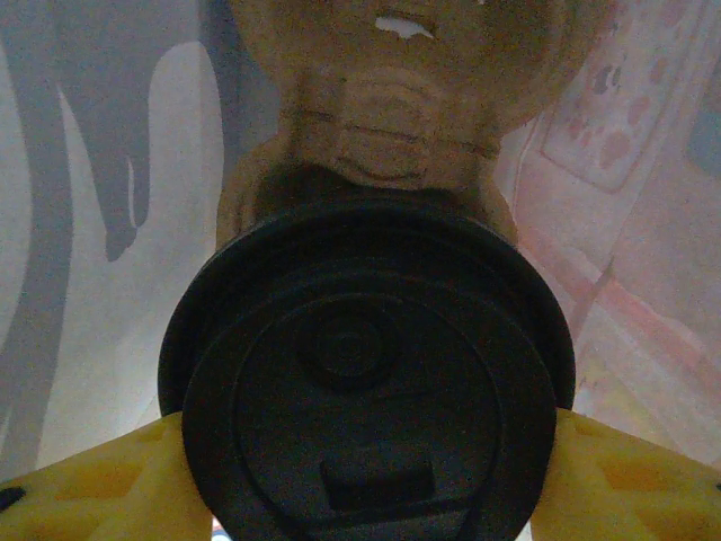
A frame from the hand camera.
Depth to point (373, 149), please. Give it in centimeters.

Approximately 7.9cm.

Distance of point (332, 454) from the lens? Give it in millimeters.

Looks like 78mm.

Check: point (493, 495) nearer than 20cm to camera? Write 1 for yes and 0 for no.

1

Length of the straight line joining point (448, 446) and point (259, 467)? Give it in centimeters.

Straight line: 3.4cm.

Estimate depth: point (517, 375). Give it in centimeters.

Depth: 7.4cm.

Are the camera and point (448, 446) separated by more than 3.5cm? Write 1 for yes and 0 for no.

1

